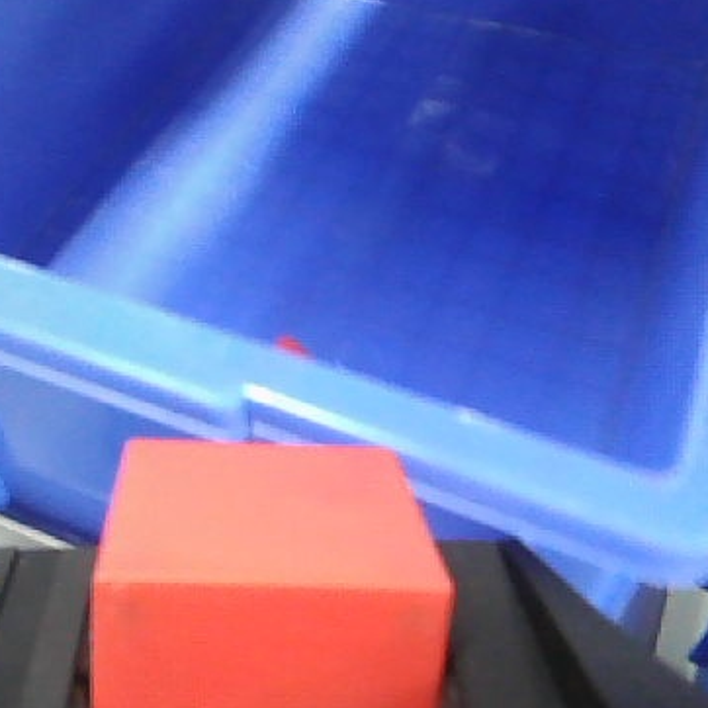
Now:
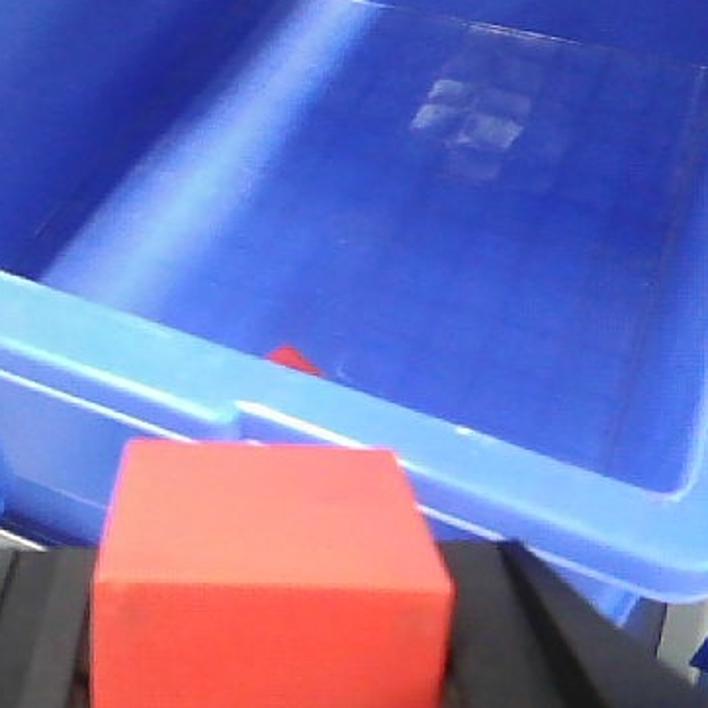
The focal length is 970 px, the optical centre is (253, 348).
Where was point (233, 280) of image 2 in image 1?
[234, 274]
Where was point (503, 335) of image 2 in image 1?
[501, 328]
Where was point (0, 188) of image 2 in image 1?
[3, 183]
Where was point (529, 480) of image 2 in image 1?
[527, 461]
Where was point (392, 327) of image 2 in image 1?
[391, 320]
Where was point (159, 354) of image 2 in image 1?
[164, 341]
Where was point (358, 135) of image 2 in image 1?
[358, 131]
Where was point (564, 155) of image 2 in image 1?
[561, 150]
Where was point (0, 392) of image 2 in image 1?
[7, 381]
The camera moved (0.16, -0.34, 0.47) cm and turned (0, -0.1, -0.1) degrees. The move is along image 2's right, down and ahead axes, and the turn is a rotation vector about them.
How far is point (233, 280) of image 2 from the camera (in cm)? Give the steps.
Same point in image 1: (234, 274)
Lens distortion: small
Without the rotation = (234, 274) rotated by (0, 0.1, 0.1) degrees = (236, 274)
Shift in y = 274 - 280 = -6 px, too small to triangulate
Estimated depth: about 49.7 cm
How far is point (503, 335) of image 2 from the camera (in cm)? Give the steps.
Same point in image 1: (501, 328)
Lens distortion: small
Without the rotation = (501, 328) rotated by (0, 0.1, 0.1) degrees = (503, 328)
Shift in y = 328 - 335 = -7 px, too small to triangulate
Estimated depth: about 46.5 cm
